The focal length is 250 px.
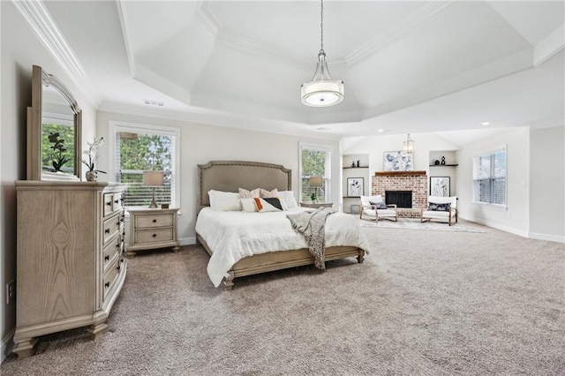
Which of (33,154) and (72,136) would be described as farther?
(72,136)

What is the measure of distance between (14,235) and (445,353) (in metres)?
2.99

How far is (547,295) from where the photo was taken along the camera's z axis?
2.56 meters

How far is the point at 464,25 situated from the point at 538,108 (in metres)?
2.67

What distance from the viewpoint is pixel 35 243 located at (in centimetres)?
165

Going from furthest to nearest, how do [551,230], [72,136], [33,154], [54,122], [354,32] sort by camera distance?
1. [551,230]
2. [354,32]
3. [72,136]
4. [54,122]
5. [33,154]

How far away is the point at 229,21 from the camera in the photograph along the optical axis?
322 cm

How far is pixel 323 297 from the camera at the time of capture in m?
2.47

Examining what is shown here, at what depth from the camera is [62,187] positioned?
1.71 meters

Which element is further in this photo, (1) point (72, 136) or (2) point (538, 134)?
(2) point (538, 134)

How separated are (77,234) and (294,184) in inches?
177

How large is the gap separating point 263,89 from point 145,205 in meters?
2.89

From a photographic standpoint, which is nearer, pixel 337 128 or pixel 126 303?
pixel 126 303

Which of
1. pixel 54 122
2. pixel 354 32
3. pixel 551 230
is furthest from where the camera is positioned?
pixel 551 230

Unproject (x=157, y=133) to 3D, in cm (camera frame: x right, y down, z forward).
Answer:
(-218, -95, 444)

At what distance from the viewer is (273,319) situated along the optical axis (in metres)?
2.06

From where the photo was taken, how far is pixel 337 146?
6578mm

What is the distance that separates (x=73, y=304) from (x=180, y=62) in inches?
123

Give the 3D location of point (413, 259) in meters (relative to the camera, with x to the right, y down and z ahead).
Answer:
(1.99, 1.08, 3.86)

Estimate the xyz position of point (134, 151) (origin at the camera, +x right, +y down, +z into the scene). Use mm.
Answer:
(-2496, -618, 4289)

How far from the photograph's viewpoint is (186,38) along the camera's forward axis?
10.6 ft

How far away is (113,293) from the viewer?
2.13 m

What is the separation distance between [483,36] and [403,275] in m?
2.97
